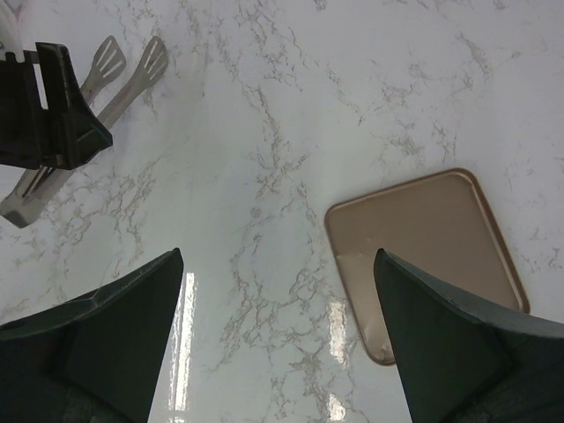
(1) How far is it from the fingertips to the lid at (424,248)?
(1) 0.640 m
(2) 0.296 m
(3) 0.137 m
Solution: 2
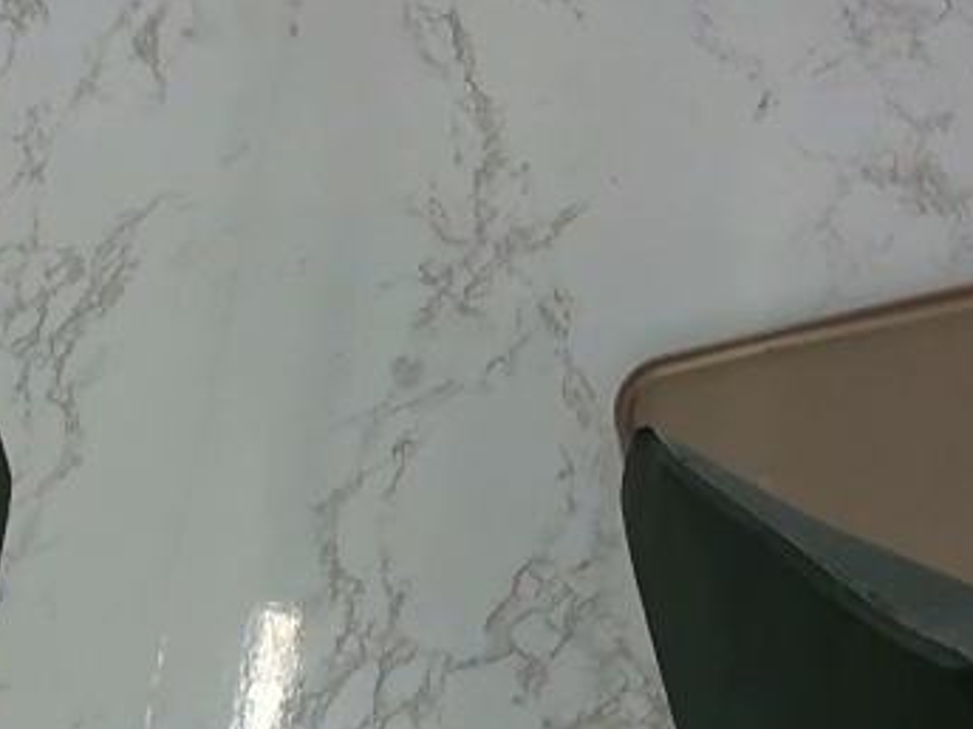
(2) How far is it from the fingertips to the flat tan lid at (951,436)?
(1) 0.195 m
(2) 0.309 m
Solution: 2
